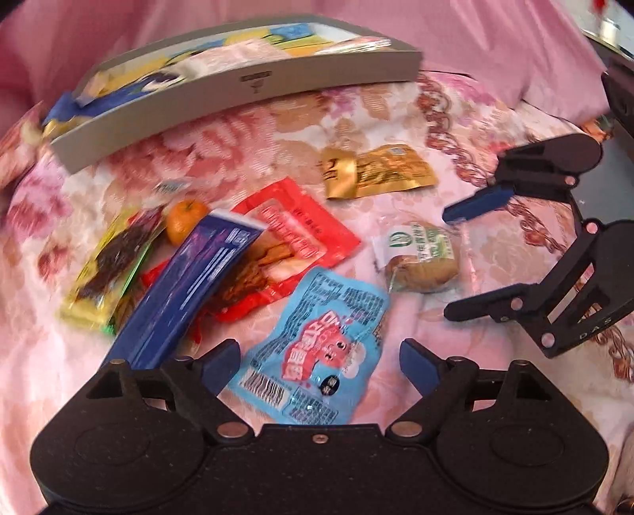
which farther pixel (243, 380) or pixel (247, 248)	pixel (247, 248)
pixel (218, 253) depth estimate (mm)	167
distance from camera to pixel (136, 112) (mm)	158
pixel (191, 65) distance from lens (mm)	197
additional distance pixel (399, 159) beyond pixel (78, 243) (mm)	63
